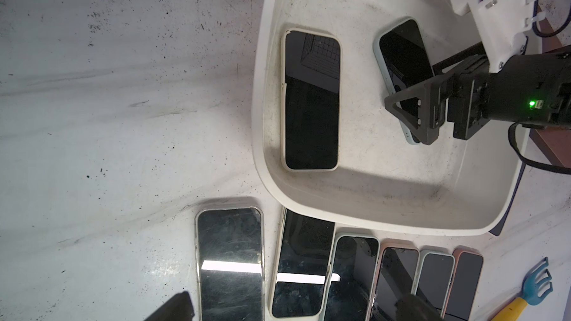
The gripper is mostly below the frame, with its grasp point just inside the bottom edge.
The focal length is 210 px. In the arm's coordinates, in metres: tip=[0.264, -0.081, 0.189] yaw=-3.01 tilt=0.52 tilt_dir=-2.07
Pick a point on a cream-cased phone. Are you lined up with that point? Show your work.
Cream-cased phone: pixel (311, 99)
Spot straight below the gripper: (252, 222)
Gap right in the image ≈ 0.070 m
Gap up in the image ≈ 0.138 m
Image right, in the arm's axes = (cos(yaw), sin(yaw)) = (cos(-3.01), sin(-3.01)) = (-0.991, -0.131)
Image up, in the arm's axes = (-sin(yaw), cos(yaw)) = (0.131, -0.991)
Move = gap right × image right + gap up × image up = 0.070 × (-0.991, -0.131) + 0.138 × (0.131, -0.991) = (-0.051, -0.146) m
Goal = tip + move = (0.264, -0.081) + (-0.051, -0.146) = (0.213, -0.227) m
Length of the move = √((-0.051)² + (-0.146)²) = 0.155 m
Lined up (within 0.02 m)? 0.155 ≥ 0.02, so no
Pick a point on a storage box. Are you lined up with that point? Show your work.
Storage box: pixel (376, 225)
Spot straight below the gripper: (252, 222)
Gap right in the image ≈ 0.117 m
Gap up in the image ≈ 0.005 m
Image right, in the arm's axes = (cos(yaw), sin(yaw)) = (cos(-3.01), sin(-3.01)) = (-0.991, -0.131)
Image up, in the arm's axes = (-sin(yaw), cos(yaw)) = (0.131, -0.991)
Move = gap right × image right + gap up × image up = 0.117 × (-0.991, -0.131) + 0.005 × (0.131, -0.991) = (-0.115, -0.020) m
Goal = tip + move = (0.264, -0.081) + (-0.115, -0.020) = (0.149, -0.101) m
Length of the move = √((-0.115)² + (-0.020)²) = 0.117 m
Lined up (within 0.02 m)? 0.117 ≥ 0.02, so no
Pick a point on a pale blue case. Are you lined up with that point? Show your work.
Pale blue case: pixel (401, 53)
Spot straight below the gripper: (252, 222)
Gap right in the image ≈ 0.200 m
Gap up in the image ≈ 0.206 m
Image right, in the arm's axes = (cos(yaw), sin(yaw)) = (cos(-3.01), sin(-3.01)) = (-0.991, -0.131)
Image up, in the arm's axes = (-sin(yaw), cos(yaw)) = (0.131, -0.991)
Move = gap right × image right + gap up × image up = 0.200 × (-0.991, -0.131) + 0.206 × (0.131, -0.991) = (-0.171, -0.230) m
Goal = tip + move = (0.264, -0.081) + (-0.171, -0.230) = (0.093, -0.311) m
Length of the move = √((-0.171)² + (-0.230)²) = 0.287 m
Lined up (within 0.02 m)? 0.287 ≥ 0.02, so no
